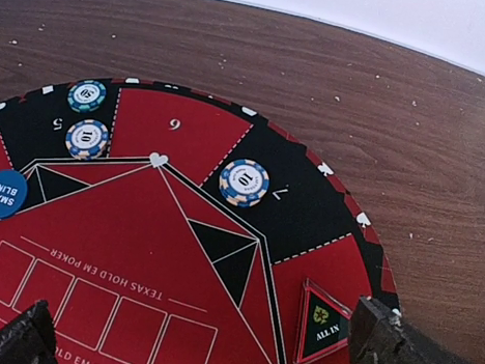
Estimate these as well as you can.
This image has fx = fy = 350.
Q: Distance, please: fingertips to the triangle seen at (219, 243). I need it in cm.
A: 17.5
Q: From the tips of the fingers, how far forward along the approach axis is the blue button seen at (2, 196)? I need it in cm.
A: 16.5
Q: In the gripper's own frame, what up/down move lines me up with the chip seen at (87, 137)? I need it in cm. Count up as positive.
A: -3.5
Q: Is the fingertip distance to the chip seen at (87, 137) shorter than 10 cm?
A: No
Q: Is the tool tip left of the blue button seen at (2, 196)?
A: No
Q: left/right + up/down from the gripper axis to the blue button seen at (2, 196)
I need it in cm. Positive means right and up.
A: -17.4, -6.7
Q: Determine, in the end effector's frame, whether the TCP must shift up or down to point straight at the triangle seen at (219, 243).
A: down
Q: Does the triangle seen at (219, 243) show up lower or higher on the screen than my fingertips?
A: Higher
